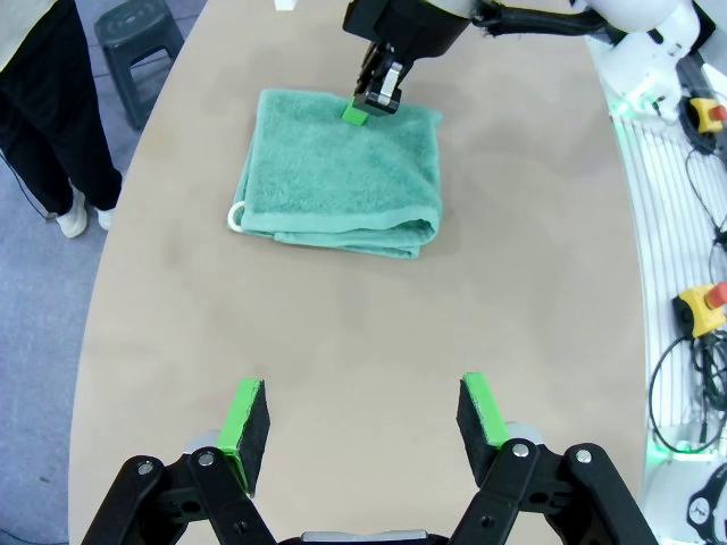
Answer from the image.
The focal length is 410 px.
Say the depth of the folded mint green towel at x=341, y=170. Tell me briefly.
Looks like 39.3cm.

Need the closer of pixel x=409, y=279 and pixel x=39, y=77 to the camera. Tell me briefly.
Pixel x=409, y=279.

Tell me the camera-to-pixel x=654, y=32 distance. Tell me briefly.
It's roughly 51.7cm from the lens.

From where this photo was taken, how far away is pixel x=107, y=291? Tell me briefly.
Pixel x=107, y=291 sits about 35.4cm away.

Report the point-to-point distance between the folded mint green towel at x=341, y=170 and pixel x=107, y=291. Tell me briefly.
It comes to 26.3cm.

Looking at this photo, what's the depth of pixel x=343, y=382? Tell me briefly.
Looks like 35.4cm.

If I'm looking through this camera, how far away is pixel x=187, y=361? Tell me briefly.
Maybe 34.5cm.

